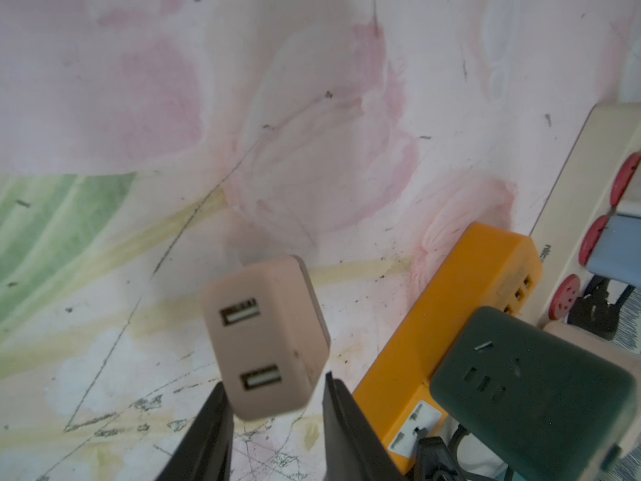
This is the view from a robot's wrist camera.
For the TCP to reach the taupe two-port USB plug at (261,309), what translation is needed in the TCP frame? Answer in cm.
Go 0.5 cm left, 3.9 cm up and 0.3 cm back.

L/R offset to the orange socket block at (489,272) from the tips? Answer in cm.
Should be 12.5 cm right.

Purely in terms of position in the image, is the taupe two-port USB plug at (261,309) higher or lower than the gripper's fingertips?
The taupe two-port USB plug at (261,309) is higher in the image.

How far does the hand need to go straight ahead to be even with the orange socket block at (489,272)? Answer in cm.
Looks like 7.7 cm.

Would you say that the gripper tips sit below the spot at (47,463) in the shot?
No.

